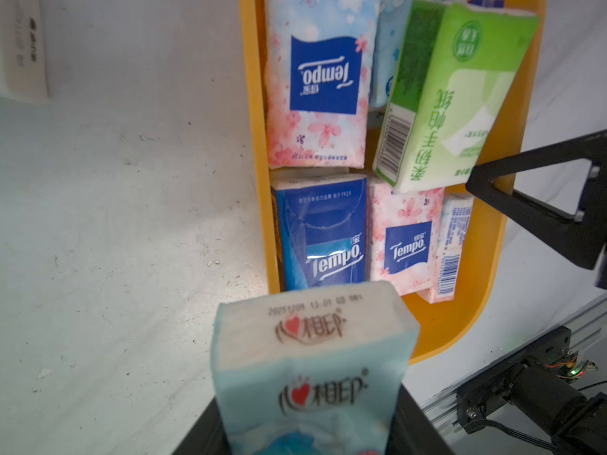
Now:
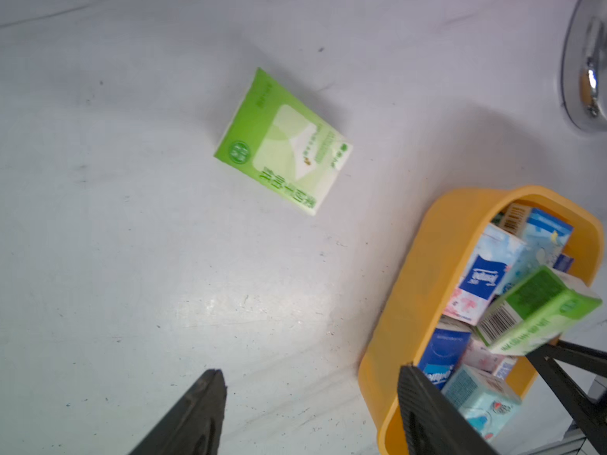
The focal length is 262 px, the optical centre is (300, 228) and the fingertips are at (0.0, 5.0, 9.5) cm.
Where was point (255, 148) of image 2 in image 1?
out of view
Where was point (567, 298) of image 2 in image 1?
[456, 26]
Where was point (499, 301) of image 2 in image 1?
[387, 111]
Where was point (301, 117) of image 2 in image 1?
out of view
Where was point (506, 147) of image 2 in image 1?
out of view
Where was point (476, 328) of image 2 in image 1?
[373, 166]
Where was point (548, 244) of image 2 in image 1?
out of view
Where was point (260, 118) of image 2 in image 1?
out of view
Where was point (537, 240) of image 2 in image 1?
out of view
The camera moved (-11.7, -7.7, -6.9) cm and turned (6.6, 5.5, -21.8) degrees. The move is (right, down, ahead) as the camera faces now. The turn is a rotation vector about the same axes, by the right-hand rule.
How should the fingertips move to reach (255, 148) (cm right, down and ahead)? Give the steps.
Match in image 1: out of view, so can't triangulate
Depth ≈ 14.9 cm
Right of the camera ≈ -2.5 cm
Down from the camera ≈ -4.3 cm
Offset = (right, down, depth) - fingertips = (-2.5, -4.3, 14.9) - (0.0, 5.0, 9.5) = (-2.5, -9.3, 5.4) cm
Between the fingers? no
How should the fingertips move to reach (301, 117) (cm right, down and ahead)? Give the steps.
Match in image 1: out of view, so can't triangulate
Depth ≈ 15.0 cm
Right of the camera ≈ 0.1 cm
Down from the camera ≈ -6.0 cm
Offset = (right, down, depth) - fingertips = (0.1, -6.0, 15.0) - (0.0, 5.0, 9.5) = (0.1, -11.0, 5.5) cm
Between the fingers? no
